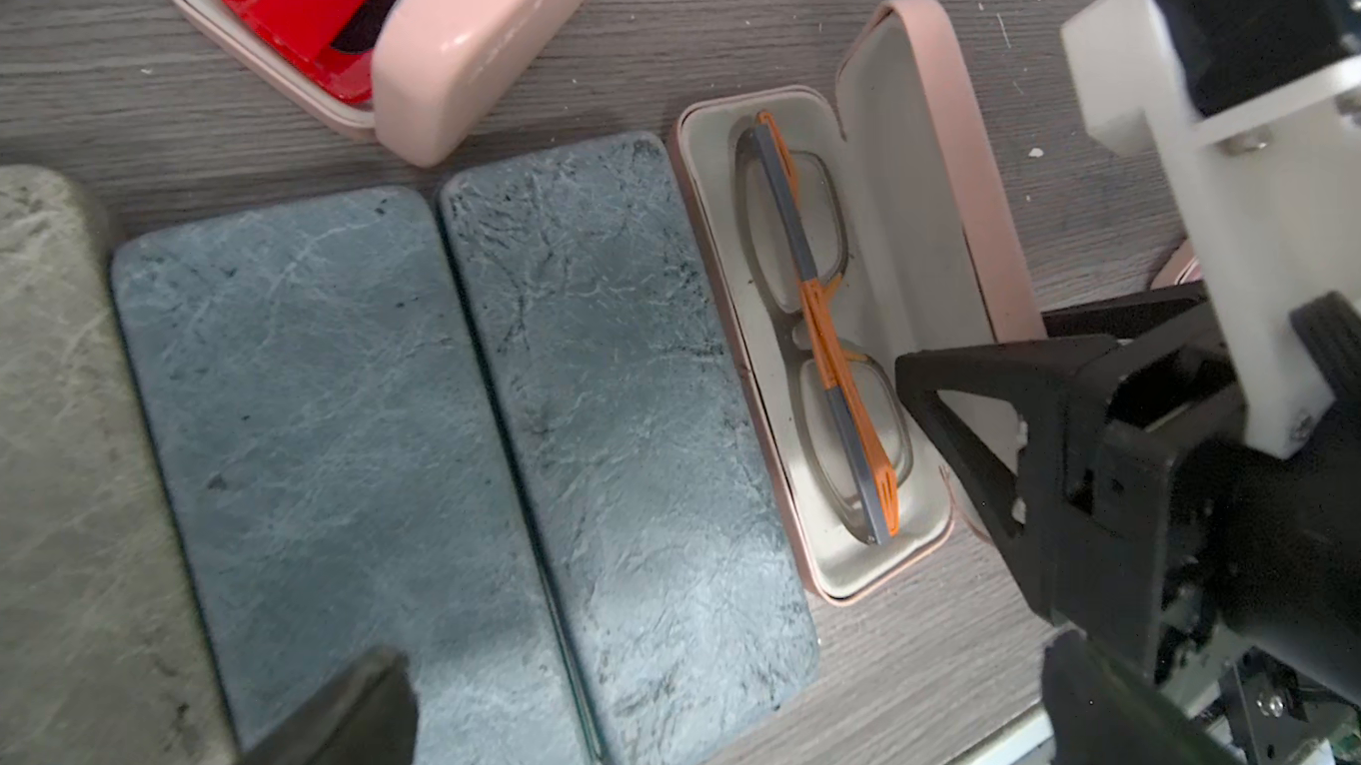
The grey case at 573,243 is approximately 63 millimetres in width.
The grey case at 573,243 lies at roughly 181 millimetres from the camera.
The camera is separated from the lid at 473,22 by 133 millimetres.
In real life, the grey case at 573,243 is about 156 millimetres long.
